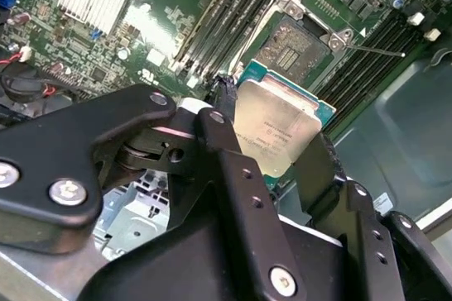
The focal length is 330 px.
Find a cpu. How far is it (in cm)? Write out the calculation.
Position in the image: (276, 126)
Edge pixels: (238, 93), (305, 148)
Size in pixels = sqrt((305 - 238)^2 + (148 - 93)^2) = 87 px
Actual size ≈ 4.2 cm
Depth = focal length * actual size / size in pixels = 330 * 4.2 / 87 = 15.9 cm
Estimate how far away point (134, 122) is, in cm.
9.3
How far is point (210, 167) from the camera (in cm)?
9.3
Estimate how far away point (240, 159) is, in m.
0.093
